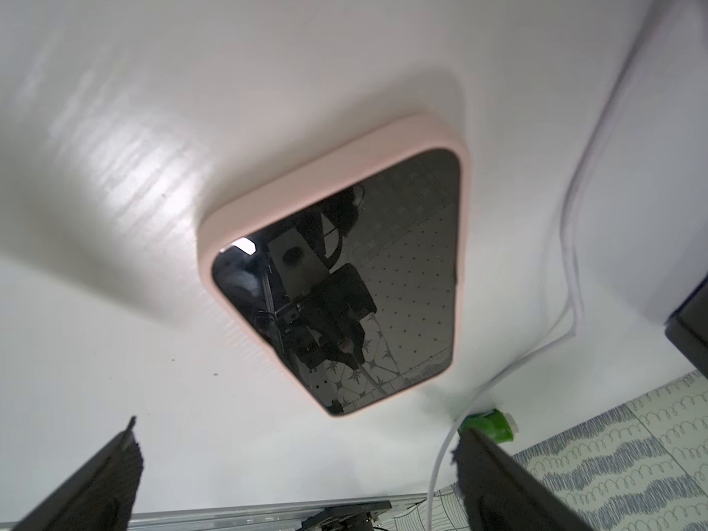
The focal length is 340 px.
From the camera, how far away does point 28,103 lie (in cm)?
5.2

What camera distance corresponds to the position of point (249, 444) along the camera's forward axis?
0.649ft

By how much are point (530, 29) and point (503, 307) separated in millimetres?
128

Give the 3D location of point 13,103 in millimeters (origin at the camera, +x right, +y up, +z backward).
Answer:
(-61, 27, -51)

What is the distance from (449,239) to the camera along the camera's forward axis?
0.112 meters

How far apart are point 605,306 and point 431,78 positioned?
214 millimetres

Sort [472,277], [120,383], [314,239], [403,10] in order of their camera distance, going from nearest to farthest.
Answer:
[403,10]
[314,239]
[120,383]
[472,277]

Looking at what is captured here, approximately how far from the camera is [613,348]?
12.29 inches

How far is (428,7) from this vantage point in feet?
0.226

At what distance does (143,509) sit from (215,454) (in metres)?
0.086

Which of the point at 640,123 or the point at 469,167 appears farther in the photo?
the point at 640,123

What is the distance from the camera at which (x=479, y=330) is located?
195 millimetres

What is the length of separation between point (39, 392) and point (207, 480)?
0.152 metres

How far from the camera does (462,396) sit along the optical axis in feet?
0.904

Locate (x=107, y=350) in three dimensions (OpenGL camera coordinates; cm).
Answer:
(-8.0, -2.6, -9.9)

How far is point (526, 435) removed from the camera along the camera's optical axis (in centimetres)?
54.6

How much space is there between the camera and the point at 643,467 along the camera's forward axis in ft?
2.139

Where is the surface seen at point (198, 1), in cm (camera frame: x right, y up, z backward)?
(-2.6, 4.2, -5.3)

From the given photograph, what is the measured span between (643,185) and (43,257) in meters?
0.202

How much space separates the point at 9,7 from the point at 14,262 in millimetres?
53

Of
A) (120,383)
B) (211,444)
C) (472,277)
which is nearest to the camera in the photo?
(120,383)

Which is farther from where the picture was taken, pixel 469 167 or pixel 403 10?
pixel 469 167

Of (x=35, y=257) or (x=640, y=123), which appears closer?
(x=35, y=257)
